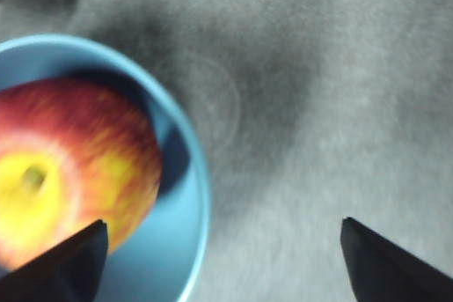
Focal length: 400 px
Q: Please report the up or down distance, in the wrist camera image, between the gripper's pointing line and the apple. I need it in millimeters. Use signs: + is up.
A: +19
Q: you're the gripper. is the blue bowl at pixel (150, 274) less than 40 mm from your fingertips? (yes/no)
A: No
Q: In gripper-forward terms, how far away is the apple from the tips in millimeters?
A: 15
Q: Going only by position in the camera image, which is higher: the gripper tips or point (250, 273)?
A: The gripper tips
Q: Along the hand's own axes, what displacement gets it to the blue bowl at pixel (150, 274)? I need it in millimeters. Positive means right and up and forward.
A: (-32, -43, +32)
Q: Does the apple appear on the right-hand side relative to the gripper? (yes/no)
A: No
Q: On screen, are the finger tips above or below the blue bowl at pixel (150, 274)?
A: Above
